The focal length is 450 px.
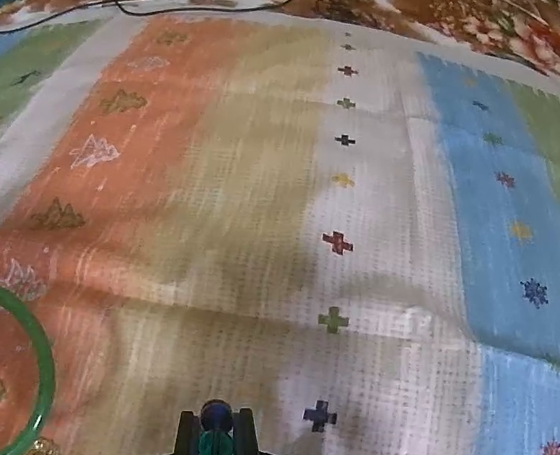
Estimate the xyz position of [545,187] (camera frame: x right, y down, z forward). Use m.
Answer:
(0.237, -0.047, 0.348)

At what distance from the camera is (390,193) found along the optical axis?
0.311 metres

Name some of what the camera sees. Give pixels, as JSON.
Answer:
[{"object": "bangle", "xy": [40, 355]}]

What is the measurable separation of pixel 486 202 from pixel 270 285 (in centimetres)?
18.9

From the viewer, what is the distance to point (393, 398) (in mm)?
206

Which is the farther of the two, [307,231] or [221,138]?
[221,138]

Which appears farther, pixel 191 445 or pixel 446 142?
pixel 446 142

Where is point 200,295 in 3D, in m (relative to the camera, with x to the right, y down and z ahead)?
(-0.044, 0.037, 0.242)

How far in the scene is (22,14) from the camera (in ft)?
1.870

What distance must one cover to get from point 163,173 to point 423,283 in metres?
0.192

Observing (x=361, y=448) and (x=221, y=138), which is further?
(x=221, y=138)

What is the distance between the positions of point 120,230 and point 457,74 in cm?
40.7

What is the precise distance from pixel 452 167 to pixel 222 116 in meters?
0.190

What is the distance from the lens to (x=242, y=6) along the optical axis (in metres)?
0.538

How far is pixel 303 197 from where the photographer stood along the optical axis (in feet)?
0.985

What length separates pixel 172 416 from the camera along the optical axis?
19.6 cm

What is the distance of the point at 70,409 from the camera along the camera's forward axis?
0.194 m

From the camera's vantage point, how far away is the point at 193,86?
0.389m
